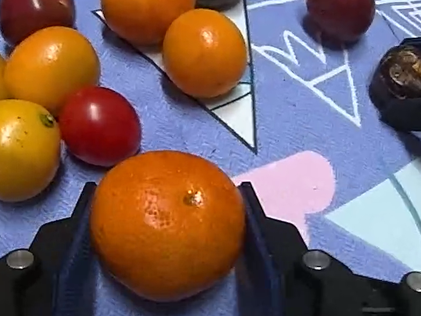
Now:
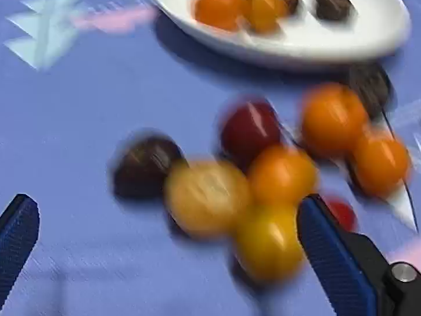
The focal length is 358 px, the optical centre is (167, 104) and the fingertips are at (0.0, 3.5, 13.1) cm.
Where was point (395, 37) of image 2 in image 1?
out of view
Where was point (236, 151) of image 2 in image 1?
[10, 34]
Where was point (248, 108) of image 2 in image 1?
out of view
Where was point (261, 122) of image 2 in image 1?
out of view
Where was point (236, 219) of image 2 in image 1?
out of view
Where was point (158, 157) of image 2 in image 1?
out of view
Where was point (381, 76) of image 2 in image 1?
out of view
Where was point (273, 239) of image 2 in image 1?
out of view
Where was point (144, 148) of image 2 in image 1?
out of view
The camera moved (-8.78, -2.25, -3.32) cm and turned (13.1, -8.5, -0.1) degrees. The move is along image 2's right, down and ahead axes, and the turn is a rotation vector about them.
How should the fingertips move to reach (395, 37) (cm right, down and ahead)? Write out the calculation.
Match in image 1: out of view, so can't triangulate
Estimated depth ≈ 24.6 cm
Right of the camera ≈ 18.7 cm
Down from the camera ≈ -5.4 cm
From the fingertips = (right, down, depth) − fingertips = (18.7, -5.4, 24.6) − (0.0, 3.5, 13.1) = (18.7, -8.9, 11.5) cm
Between the fingers? no
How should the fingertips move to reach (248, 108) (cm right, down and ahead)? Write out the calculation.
Match in image 1: out of view, so can't triangulate
Estimated depth ≈ 19.8 cm
Right of the camera = (x − centre x) × depth / focal length = (248 − 167) × 19.8 / 358 = 4.5 cm
Down from the camera = (y − centre y) × depth / focal length = (108 − 104) × 19.8 / 358 = 0.2 cm
From the fingertips = (right, down, depth) − fingertips = (4.5, 0.2, 19.8) − (0.0, 3.5, 13.1) = (4.5, -3.3, 6.7) cm
Between the fingers? no
